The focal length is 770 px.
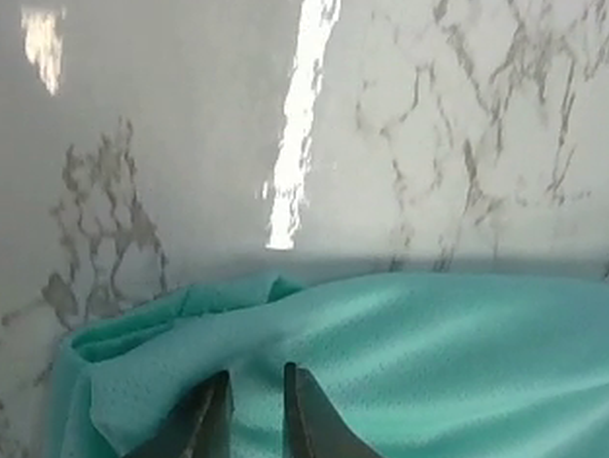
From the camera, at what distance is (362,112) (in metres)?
0.146

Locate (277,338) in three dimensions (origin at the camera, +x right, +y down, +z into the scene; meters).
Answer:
(-0.005, 0.021, 0.148)

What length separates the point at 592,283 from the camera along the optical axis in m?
0.208

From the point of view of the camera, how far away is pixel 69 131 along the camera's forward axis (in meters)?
0.115

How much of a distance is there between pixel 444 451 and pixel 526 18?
0.102m

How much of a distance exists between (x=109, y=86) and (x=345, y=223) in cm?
5.9

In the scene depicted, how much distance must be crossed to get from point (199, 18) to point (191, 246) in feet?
0.132

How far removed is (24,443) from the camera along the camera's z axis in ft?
0.447

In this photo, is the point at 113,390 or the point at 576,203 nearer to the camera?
the point at 113,390

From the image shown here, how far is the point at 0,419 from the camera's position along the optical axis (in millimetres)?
131

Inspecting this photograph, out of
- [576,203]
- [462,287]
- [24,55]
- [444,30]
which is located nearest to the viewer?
[24,55]

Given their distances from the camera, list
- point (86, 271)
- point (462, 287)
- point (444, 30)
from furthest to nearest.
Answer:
point (462, 287) → point (444, 30) → point (86, 271)

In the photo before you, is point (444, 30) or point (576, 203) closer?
point (444, 30)

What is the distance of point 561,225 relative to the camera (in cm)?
20.0

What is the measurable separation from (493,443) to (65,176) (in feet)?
0.442

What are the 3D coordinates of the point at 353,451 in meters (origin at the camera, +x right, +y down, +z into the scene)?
(0.006, 0.029, 0.097)

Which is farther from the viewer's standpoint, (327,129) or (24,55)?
(327,129)

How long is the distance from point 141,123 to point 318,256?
51 mm

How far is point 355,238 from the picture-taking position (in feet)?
0.525

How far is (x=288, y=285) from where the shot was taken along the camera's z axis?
0.153 m

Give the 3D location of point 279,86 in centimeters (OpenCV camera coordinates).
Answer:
(-0.5, -2.4, 13.3)

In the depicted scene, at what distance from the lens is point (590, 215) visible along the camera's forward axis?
20.5 centimetres
